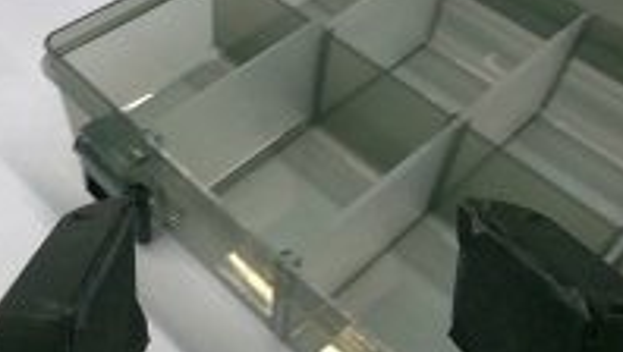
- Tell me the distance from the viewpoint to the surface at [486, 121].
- 199 mm.
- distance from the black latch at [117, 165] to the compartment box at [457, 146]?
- 89 mm.
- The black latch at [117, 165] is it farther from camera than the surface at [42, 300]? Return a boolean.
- True
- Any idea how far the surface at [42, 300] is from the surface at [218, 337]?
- 116 mm.
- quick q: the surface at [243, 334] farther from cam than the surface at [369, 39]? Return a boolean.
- False
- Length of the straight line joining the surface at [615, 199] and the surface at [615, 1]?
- 102 mm.
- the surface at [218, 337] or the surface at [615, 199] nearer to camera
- The surface at [218, 337].
